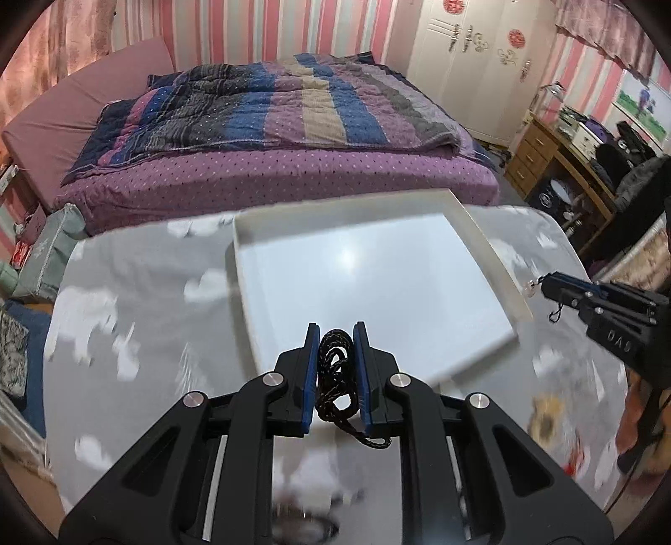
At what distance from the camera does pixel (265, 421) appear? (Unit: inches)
2.3 in

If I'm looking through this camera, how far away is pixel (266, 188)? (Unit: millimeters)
908 mm

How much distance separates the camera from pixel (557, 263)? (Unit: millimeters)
380 mm

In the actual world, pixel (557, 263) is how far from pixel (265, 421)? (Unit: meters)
0.568 m

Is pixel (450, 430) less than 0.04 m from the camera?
nope

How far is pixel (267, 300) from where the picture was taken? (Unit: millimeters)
274 mm

